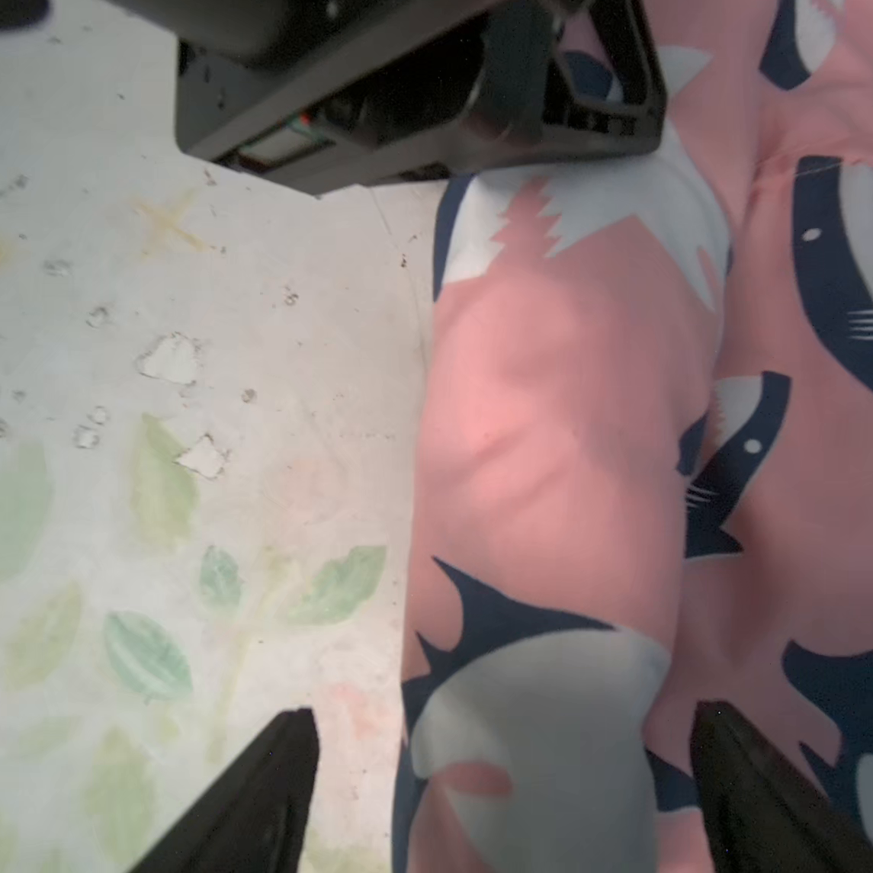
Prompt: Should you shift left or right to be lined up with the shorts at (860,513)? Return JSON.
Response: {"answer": "right"}

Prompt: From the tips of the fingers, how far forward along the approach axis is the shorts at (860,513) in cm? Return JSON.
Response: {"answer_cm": 6.2}

